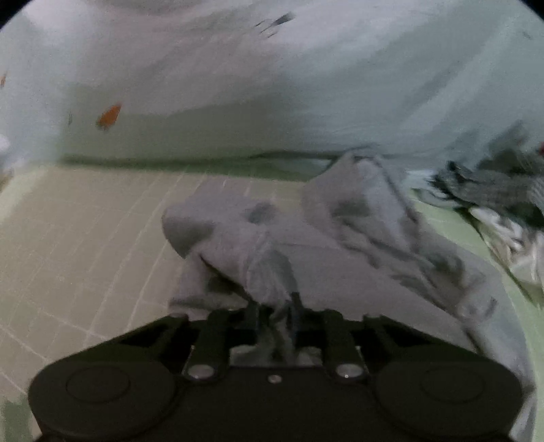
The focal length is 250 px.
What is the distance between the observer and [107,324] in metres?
0.182

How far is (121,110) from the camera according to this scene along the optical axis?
298mm

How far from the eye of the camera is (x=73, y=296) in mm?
195

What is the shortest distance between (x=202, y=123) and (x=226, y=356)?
33.8cm

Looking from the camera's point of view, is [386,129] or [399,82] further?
[386,129]

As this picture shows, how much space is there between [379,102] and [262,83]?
0.160 m

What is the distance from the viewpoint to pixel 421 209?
0.358 metres

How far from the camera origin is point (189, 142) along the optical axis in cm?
35.1

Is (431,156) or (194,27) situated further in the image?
(431,156)

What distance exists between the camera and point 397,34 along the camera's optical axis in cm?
21.7

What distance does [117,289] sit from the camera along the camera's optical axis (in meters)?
0.211

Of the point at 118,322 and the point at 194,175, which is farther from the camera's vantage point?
the point at 194,175

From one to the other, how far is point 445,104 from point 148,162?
1.633ft

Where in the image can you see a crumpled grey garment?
(340, 245)

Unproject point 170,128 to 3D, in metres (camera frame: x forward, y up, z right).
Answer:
(0.330, 0.160, -0.159)

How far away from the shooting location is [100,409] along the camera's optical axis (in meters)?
0.034

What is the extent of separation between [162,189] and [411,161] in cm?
40.6

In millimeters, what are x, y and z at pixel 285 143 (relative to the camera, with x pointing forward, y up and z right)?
(355, 135, 11)
